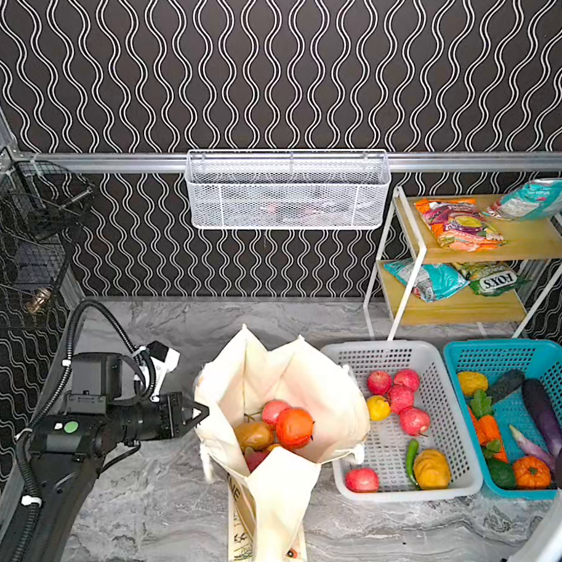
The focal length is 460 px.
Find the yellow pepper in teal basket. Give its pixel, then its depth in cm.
(470, 382), 100.5 cm
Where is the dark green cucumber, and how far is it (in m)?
(503, 385), 1.021 m
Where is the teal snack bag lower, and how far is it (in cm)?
(428, 282), 100.7 cm
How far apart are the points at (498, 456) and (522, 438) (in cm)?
7.3
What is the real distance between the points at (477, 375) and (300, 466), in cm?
57.4
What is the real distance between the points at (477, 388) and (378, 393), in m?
0.221
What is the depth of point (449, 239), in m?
0.822
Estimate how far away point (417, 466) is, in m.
0.894
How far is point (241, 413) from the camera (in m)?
0.988
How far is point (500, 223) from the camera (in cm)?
87.9
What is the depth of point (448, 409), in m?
0.923
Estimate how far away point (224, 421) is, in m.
0.768
